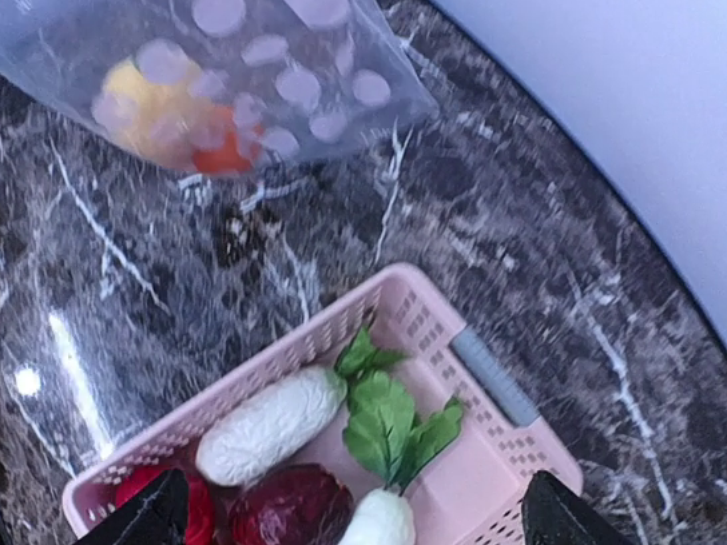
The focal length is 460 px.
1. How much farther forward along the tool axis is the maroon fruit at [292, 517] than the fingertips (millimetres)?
~103 mm
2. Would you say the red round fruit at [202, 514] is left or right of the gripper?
left
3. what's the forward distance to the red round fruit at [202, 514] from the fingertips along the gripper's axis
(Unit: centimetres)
~10.7 cm
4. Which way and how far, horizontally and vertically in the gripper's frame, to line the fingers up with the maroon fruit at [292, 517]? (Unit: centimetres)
left: 4.1 cm, then down: 16.7 cm
